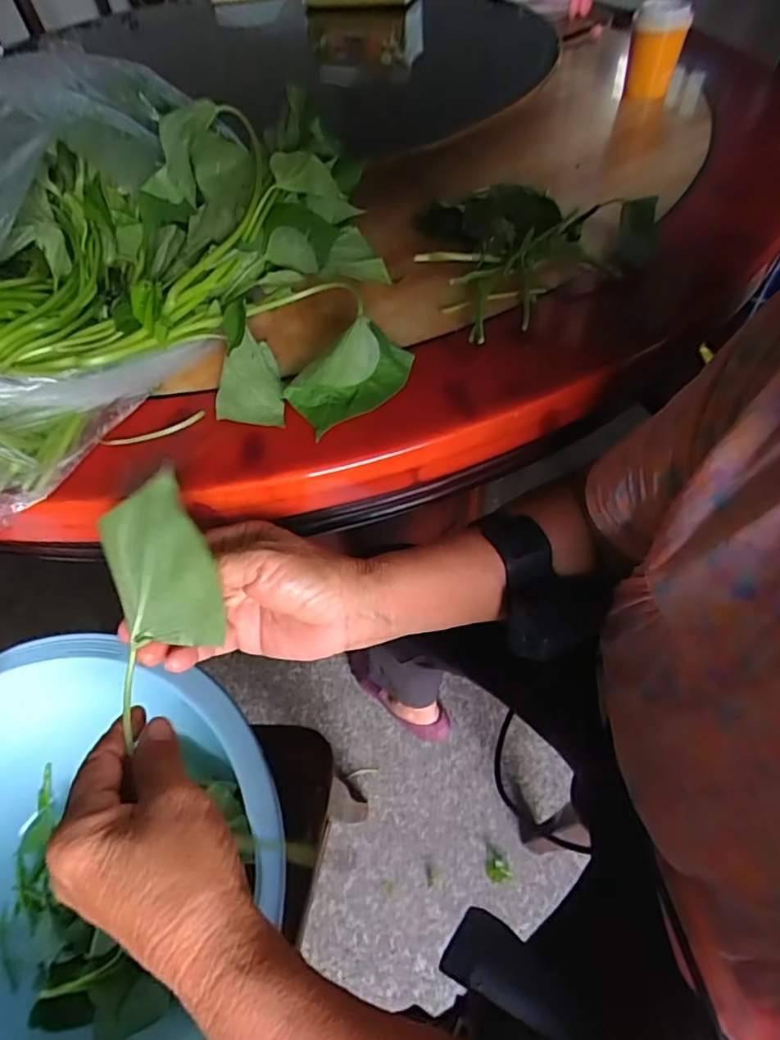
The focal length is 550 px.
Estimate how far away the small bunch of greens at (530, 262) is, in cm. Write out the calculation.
Endpoints: (433, 264), (653, 196)
Real size: about 18.0 cm
Size in the image = sqrt((653 - 433)^2 + (264 - 196)^2) = 230 px
Depth = focal length * real size / size in the image = 550 * 18.0 / 230 = 43.0 cm
